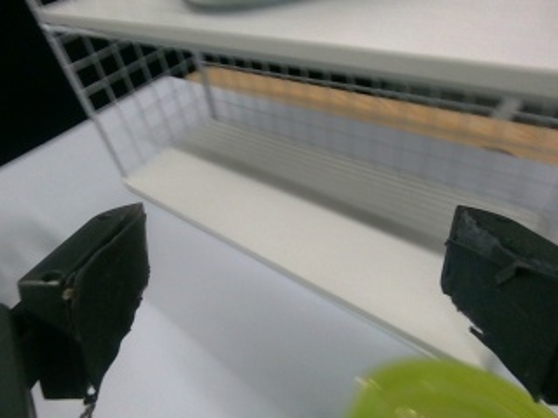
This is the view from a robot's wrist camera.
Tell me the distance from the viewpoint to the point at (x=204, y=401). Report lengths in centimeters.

About 25.3 centimeters

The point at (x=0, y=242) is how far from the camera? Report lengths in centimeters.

About 40.4 centimeters

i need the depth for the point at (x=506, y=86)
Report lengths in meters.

About 0.128 meters

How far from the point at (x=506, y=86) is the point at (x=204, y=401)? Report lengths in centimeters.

About 24.6 centimeters

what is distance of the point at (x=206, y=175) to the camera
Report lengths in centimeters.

About 42.2 centimeters

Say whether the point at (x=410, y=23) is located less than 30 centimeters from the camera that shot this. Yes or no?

Yes

